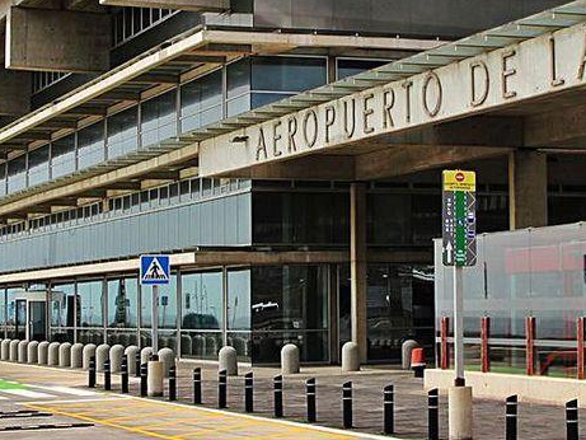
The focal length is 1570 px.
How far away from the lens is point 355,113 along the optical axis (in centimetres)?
3743

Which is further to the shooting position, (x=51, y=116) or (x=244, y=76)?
(x=51, y=116)

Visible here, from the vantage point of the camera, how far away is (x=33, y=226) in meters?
76.4

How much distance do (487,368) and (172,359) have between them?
1083 centimetres

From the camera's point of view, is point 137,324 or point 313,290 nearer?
point 313,290

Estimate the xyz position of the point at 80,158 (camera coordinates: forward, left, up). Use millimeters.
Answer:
(65524, 8798, 2570)

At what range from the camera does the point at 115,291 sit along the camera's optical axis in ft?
206

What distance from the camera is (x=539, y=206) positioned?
3800 centimetres

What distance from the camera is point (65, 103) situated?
2337 inches

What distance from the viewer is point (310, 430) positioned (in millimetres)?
25735

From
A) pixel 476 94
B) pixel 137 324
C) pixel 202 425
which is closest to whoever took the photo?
pixel 202 425

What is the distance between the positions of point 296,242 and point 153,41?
967 centimetres

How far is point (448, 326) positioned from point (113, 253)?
29.7m

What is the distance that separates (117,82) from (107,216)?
38.2 ft

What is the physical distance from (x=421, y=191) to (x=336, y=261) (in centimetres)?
369

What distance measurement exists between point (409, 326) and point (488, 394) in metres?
18.8

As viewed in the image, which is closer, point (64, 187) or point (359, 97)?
point (359, 97)

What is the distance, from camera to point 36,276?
2794 inches

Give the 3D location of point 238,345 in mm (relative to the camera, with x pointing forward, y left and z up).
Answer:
(50795, 1747, -4016)

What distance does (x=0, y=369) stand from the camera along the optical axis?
53428 millimetres

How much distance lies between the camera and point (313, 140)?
3969 cm

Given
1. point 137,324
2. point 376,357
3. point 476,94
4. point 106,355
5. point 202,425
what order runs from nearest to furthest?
point 202,425 → point 476,94 → point 106,355 → point 376,357 → point 137,324

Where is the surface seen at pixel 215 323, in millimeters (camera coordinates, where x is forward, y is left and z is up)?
(52342, 2558, -3422)
